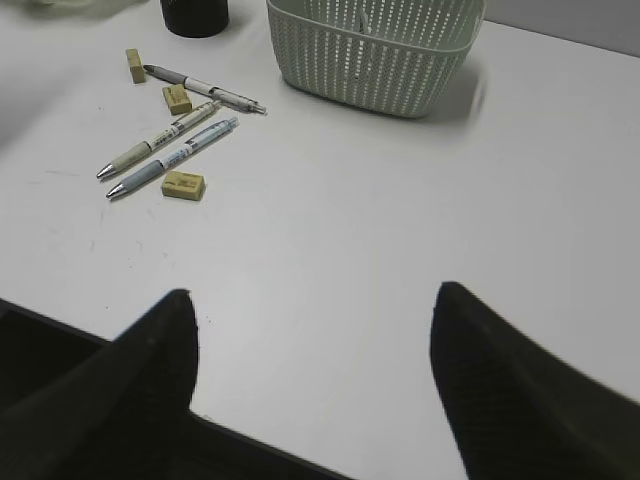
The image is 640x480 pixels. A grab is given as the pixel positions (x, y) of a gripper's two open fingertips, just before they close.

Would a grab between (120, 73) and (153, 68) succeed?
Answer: Yes

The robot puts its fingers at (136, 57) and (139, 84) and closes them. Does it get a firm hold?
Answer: Yes

